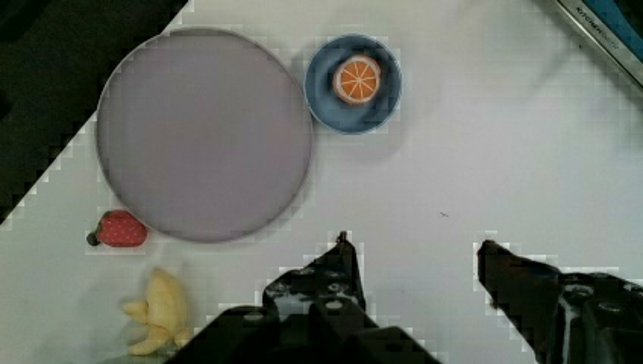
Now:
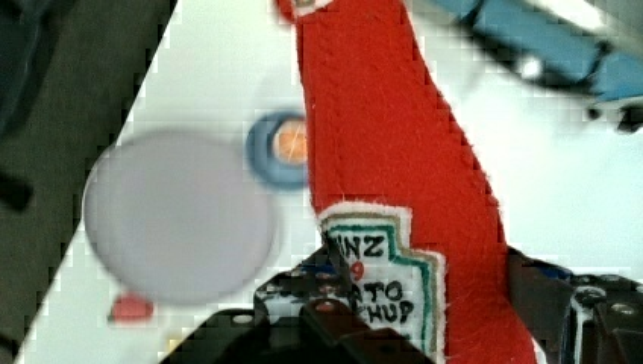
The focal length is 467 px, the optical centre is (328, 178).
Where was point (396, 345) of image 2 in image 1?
on the gripper
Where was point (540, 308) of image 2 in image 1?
on the gripper
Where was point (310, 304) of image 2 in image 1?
on the gripper
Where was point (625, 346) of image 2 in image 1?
on the gripper
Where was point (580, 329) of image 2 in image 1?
on the gripper
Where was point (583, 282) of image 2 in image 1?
on the gripper
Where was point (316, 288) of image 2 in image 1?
on the gripper
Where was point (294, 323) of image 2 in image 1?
on the gripper
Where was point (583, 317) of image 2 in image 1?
on the gripper
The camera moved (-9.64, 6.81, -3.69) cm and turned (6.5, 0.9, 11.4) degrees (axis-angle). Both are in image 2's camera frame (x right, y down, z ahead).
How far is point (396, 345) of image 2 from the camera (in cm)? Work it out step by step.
Match in image 1: it moves with the camera, so can't triangulate
Depth by eye ≈ 8.6 cm
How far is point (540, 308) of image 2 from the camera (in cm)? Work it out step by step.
Match in image 1: it moves with the camera, so can't triangulate
Depth by eye ≈ 13.4 cm
